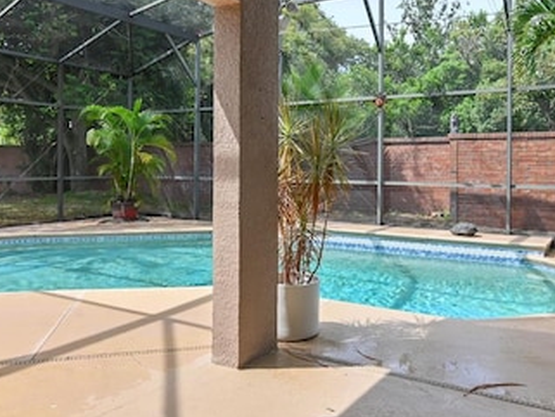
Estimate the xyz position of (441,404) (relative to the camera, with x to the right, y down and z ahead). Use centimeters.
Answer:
(79, 93, 255)

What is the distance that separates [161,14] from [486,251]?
6.82 meters

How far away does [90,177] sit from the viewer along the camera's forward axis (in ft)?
35.9

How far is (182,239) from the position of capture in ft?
29.3

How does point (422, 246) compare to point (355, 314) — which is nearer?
point (355, 314)

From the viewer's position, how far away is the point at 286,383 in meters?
2.82

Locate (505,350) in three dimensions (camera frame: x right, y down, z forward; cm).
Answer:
(143, 88, 329)

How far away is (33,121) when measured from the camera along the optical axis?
11739 millimetres

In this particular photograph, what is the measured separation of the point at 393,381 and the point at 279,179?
4.75 ft

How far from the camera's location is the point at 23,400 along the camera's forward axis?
272 cm

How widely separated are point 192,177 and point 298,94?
7.48m

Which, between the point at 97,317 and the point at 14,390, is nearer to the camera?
the point at 14,390

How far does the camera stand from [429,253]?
7.70 meters

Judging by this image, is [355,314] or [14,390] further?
[355,314]

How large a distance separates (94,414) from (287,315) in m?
1.33

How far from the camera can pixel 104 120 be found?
32.4ft

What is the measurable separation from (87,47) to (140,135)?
2.03 m

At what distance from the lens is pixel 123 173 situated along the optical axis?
10210mm

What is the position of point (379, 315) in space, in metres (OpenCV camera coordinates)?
(0.79, 0.81, 4.06)

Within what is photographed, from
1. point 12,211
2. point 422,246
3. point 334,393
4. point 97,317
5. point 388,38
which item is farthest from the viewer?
point 388,38

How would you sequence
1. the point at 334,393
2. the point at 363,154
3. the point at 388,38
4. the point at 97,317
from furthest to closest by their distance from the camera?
the point at 388,38 → the point at 363,154 → the point at 97,317 → the point at 334,393

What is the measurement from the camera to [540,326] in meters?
3.81

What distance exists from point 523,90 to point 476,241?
97.2 inches
